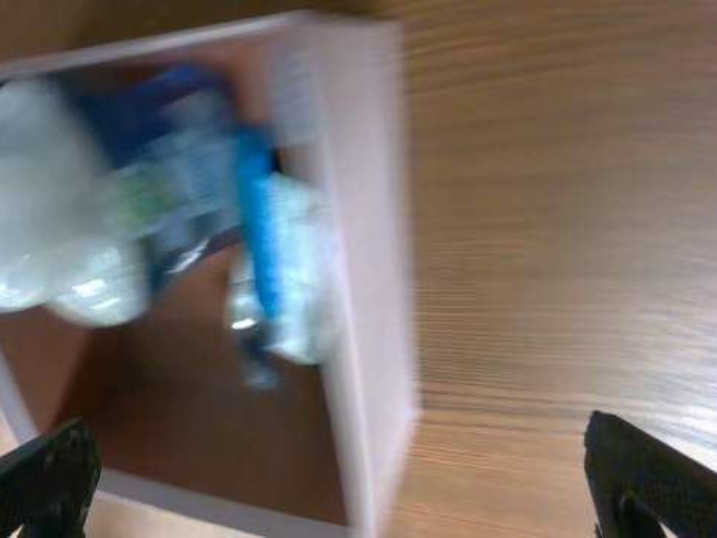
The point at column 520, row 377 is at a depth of 24 cm.
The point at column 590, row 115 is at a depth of 18 cm.
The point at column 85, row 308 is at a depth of 16 cm.
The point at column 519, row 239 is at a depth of 21 cm.
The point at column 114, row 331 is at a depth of 29 cm.
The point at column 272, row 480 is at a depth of 23 cm.
